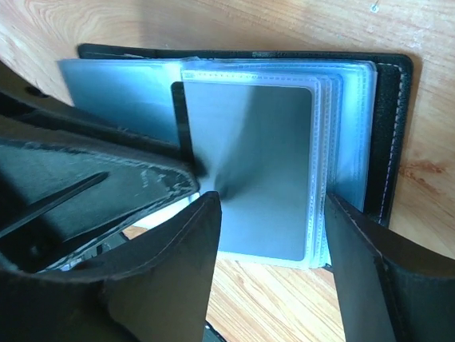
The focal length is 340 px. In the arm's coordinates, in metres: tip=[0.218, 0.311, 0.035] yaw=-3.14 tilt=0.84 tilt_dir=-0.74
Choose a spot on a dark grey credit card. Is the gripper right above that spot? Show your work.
Dark grey credit card: at (262, 153)
Where the gripper would land: (262, 200)
Error right in the picture: about 0.004 m
Error up in the picture: about 0.023 m
Picture right, in the arm's axes = (cos(yaw), sin(yaw)) = (cos(-3.14), sin(-3.14)) = (-1.000, -0.002)
Picture up, in the arm's axes = (-sin(yaw), cos(yaw)) = (0.002, -1.000)
Move = error right * picture right + error up * picture up = 0.004 * (-1.000, -0.002) + 0.023 * (0.002, -1.000) = (-0.004, -0.023) m
New position = tip + move = (0.218, 0.311) + (-0.004, -0.023) = (0.214, 0.288) m
Length of the move = sqrt((-0.004)^2 + (-0.023)^2) = 0.023 m
Lined up (within 0.02 m)? 0.023 >= 0.02, so no
